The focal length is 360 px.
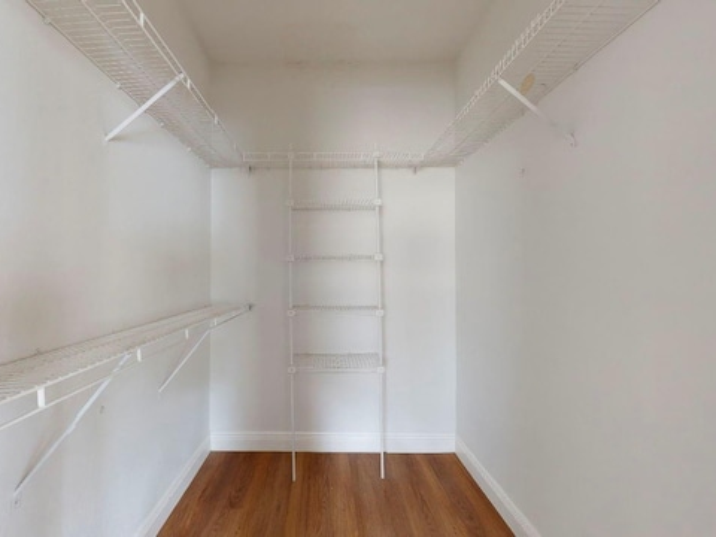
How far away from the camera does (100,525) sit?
3.85 ft

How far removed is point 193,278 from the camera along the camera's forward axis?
204 centimetres

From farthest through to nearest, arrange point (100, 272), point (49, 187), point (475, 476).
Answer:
point (475, 476)
point (100, 272)
point (49, 187)

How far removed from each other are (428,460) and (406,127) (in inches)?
89.1

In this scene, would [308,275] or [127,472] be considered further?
[308,275]

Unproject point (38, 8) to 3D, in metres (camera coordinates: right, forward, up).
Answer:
(-0.86, 0.88, 0.70)

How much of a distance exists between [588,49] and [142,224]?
1753 millimetres

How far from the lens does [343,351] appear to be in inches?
98.0

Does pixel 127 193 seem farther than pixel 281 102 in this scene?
No

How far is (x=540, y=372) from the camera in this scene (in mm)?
1558

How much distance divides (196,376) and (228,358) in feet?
0.98

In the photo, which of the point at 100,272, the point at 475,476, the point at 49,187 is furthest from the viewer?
the point at 475,476

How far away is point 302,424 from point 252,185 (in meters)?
1.69

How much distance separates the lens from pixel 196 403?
2154 mm

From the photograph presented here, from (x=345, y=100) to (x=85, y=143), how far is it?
1.79 m

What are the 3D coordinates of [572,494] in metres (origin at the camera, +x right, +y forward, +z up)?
(0.76, 1.38, -0.81)

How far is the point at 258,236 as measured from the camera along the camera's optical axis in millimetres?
2443

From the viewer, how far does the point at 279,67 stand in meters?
2.46

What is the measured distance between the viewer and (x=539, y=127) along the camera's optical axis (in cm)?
156

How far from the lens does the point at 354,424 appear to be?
8.16 ft

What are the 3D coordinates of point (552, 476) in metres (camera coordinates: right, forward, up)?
(0.75, 1.49, -0.82)

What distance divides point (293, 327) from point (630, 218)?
6.28 feet
